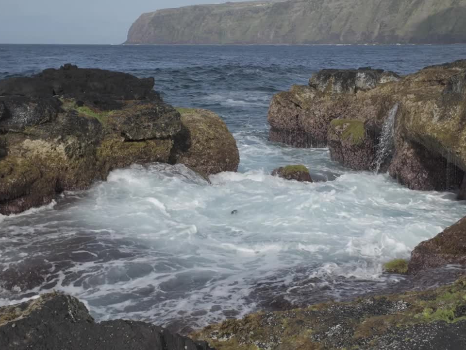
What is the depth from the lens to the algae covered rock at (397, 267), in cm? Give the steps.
Edges: (382, 266), (408, 266)
Actual size across the line of sight ≈ 37.3 cm
Size in the image = 408 - 382 = 26 px
Focal length ≈ 560 px
Distance = focal length * actual size / size in the image = 560 * 37.3 / 26 = 803.4 cm
